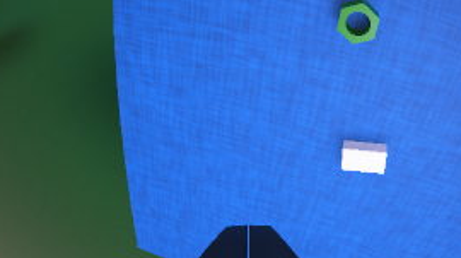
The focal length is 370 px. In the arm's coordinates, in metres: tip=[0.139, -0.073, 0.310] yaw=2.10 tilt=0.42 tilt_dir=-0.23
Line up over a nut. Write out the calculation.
Nut: pixel (352, 31)
Spot straight below the gripper: (324, 30)
Gap right in the picture ≈ 0.025 m
Gap up in the picture ≈ 0.005 m
Picture right, in the arm's axes = (cos(yaw), sin(yaw)) = (cos(2.10), sin(2.10)) = (-0.505, 0.863)
Picture up, in the arm's axes = (-sin(yaw), cos(yaw)) = (-0.863, -0.505)
Move = gap right × picture right + gap up × picture up = 0.025 × (-0.505, 0.863) + 0.005 × (-0.863, -0.505) = (-0.017, 0.019) m
New position = tip + move = (0.139, -0.073) + (-0.017, 0.019) = (0.122, -0.054) m
Length of the move = √((-0.017)² + 0.019²) = 0.025 m
Lined up before moving (within 0.02 m)? 0.025 ≥ 0.02, so no
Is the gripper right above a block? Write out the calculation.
Block: pixel (364, 156)
Spot straight below the gripper: (324, 30)
Gap right in the picture ≈ 0.052 m
Gap up in the picture ≈ -0.117 m
Picture right, in the arm's axes = (cos(yaw), sin(yaw)) = (cos(2.10), sin(2.10)) = (-0.505, 0.863)
Picture up, in the arm's axes = (-sin(yaw), cos(yaw)) = (-0.863, -0.505)
Move = gap right × picture right + gap up × picture up = 0.052 × (-0.505, 0.863) + (-0.117) × (-0.863, -0.505) = (0.075, 0.104) m
New position = tip + move = (0.139, -0.073) + (0.075, 0.104) = (0.214, 0.031) m
Length of the move = √(0.075² + 0.104²) = 0.128 m
Lined up (within 0.02 m)? 0.128 ≥ 0.02, so no
